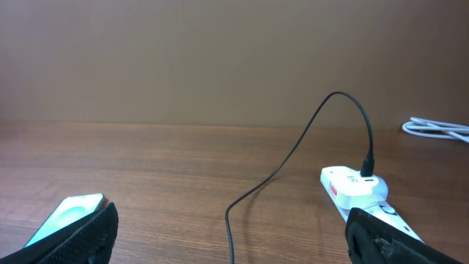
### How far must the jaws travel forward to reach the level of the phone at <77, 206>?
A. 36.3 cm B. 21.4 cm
B

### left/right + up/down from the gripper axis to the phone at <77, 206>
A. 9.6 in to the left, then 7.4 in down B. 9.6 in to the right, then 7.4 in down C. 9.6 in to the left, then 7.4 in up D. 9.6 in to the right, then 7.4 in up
A

